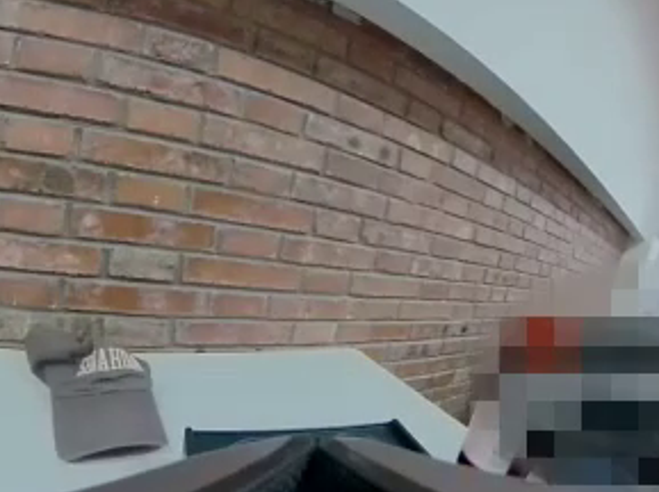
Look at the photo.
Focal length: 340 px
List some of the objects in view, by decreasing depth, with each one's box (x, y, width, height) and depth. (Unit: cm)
gray baseball cap: [25, 330, 141, 132]; 33.5 cm
dark green object: [185, 419, 241, 37]; 29.2 cm

